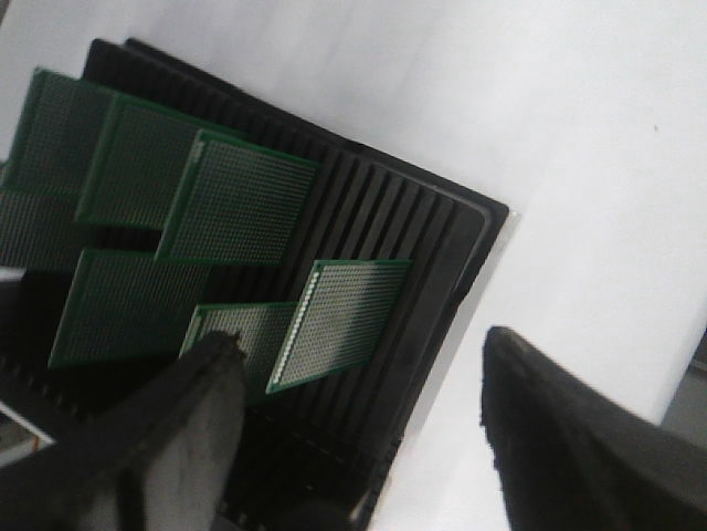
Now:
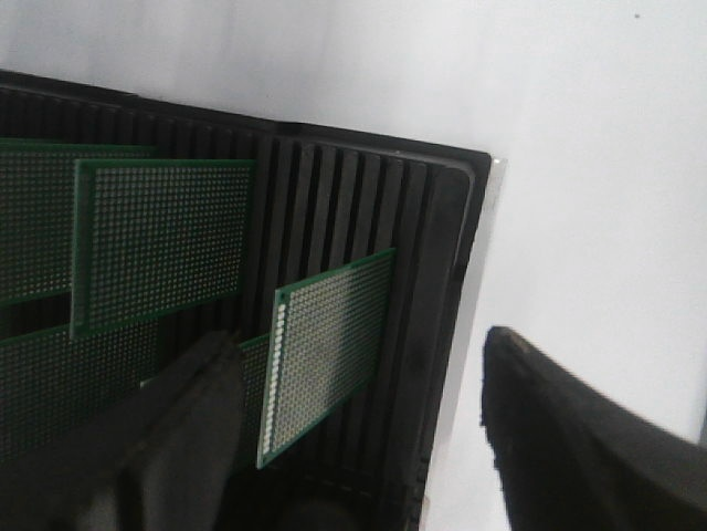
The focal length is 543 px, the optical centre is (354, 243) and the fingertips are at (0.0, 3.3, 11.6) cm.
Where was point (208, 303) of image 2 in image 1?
[253, 267]
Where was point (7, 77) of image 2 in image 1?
[148, 51]
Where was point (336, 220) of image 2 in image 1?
[371, 227]
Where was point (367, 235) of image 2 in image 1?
[392, 245]
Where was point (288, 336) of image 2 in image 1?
[314, 298]
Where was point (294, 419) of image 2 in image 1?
[301, 366]
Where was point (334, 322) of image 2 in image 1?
[350, 302]
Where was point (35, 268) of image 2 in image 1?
[136, 204]
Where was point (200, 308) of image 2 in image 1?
[246, 268]
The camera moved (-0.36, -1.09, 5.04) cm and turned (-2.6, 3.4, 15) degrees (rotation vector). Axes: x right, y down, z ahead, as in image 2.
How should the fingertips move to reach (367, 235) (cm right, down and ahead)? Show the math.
Same point in image 1: (392, 245)
Lens distortion: small
Corrected for the turn = (392, 245) rotated by (2.6, -3.4, -15) degrees = (356, 215)
Shift in y = 215 − 235 = -20 px
Pixels from centre = 215 − 243 = -28 px
Depth = (focal length × move down − pixels from centre × move ahead) ÷ shift = (543 × (-1.09) − (-28) × 5.04) ÷ (-20) = (-591.87 − (-141.12)) ÷ (-20) = -450.75 ÷ (-20) = 22.5 cm
Right of the camera = (x − centre x) × depth ÷ focal length = (367 − 354) × 22.5 ÷ 543 = 0.5 cm
Down from the camera = (y − centre y) × depth ÷ focal length = (235 − 243) × 22.5 ÷ 543 = -0.3 cm
From the fingertips = (right, down, depth) − fingertips = (0.5, -0.3, 22.5) − (0.0, 3.3, 11.6) = (0.5, -3.6, 10.9) cm
If I closed now, would that point be between the fingertips? no
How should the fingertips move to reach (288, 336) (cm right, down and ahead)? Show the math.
Same point in image 1: (314, 298)
Lens distortion: small
Corrected for the turn = (314, 298) rotated by (2.6, -3.4, -15) degrees = (294, 286)
Shift in y = 286 − 336 = -50 px
Pixels from centre = 286 − 243 = 43 px
Depth = (focal length × move down − pixels from centre × move ahead) ÷ shift = (543 × (-1.09) − 43 × 5.04) ÷ (-50) = (-591.87 − 216.72) ÷ (-50) = -808.59 ÷ (-50) = 16.2 cm
Right of the camera = (x − centre x) × depth ÷ focal length = (288 − 354) × 16.2 ÷ 543 = -2.0 cm
Down from the camera = (y − centre y) × depth ÷ focal length = (336 − 243) × 16.2 ÷ 543 = 2.8 cm
From the fingertips = (right, down, depth) − fingertips = (-2.0, 2.8, 16.2) − (0.0, 3.3, 11.6) = (-2.0, -0.5, 4.6) cm
If I closed now, would that point be between the fingertips? no
